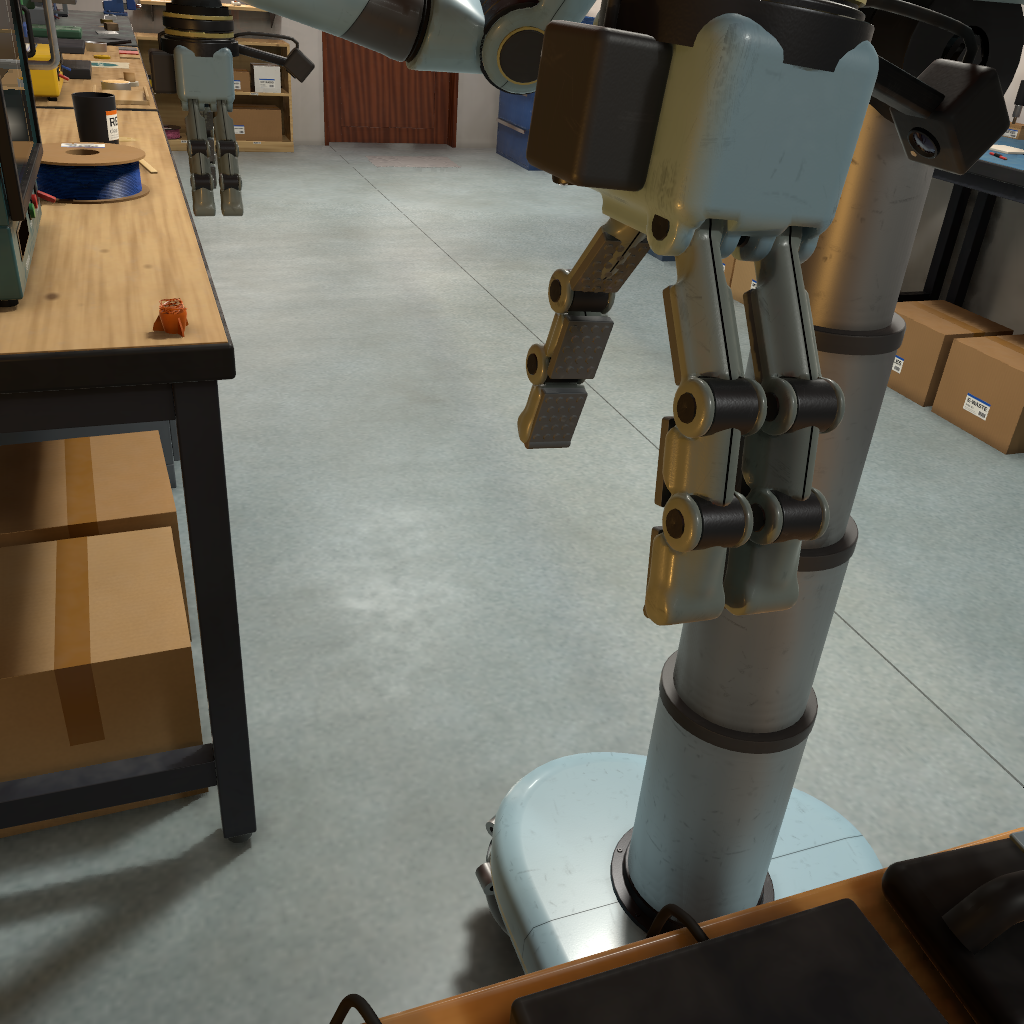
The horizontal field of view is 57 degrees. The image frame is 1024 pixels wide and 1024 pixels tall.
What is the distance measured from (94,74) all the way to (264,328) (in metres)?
0.95

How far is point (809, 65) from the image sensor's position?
0.22 metres

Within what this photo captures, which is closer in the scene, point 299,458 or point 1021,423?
point 299,458

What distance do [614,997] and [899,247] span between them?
1.883ft

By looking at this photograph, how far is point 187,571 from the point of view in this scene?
82.58 inches

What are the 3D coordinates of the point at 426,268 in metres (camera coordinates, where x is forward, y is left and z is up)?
(4.320, 0.390, 1.110)

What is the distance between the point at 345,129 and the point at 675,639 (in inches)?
239.98

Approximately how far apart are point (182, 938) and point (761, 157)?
54.68 inches

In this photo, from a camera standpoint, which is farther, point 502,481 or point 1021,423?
point 1021,423

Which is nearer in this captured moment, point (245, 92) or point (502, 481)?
point (502, 481)

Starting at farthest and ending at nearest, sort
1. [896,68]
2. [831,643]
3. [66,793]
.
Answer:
[831,643] > [66,793] > [896,68]

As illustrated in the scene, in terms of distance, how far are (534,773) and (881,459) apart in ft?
6.52

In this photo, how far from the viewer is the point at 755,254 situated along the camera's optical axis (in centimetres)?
25.1

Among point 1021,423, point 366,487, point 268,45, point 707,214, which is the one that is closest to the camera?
point 707,214

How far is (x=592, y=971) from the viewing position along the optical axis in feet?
1.64

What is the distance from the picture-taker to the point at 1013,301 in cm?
359.6

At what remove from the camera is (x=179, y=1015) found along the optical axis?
122.7cm

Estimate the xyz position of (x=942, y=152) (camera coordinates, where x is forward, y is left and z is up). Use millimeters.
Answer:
(293, -133, 111)

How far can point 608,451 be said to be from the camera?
9.135 feet

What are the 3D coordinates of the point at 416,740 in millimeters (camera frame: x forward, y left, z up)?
(1693, 171, -408)

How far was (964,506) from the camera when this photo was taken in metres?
2.64

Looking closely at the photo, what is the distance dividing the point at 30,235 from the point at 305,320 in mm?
2372

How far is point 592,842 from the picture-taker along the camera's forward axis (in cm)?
119.3
